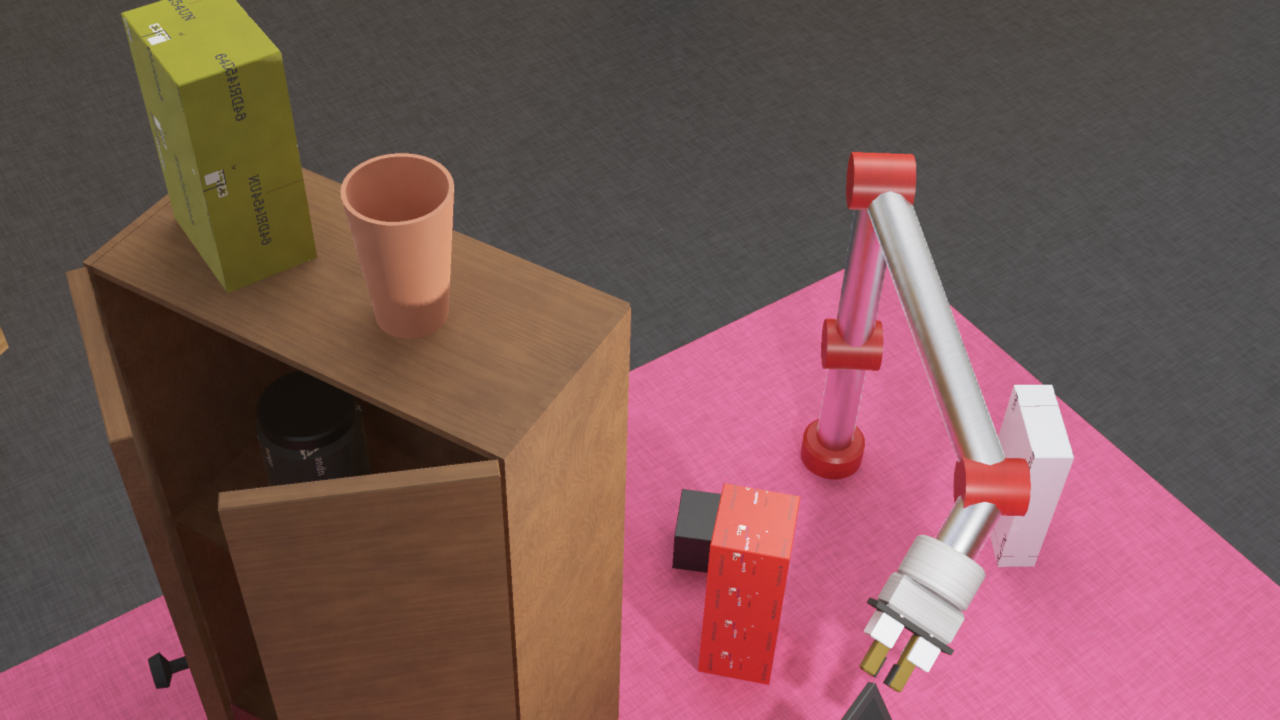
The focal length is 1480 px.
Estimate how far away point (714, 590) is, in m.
1.363
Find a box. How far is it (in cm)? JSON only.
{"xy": [746, 582], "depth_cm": 134.5}
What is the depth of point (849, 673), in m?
1.469
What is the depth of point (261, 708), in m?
1.418
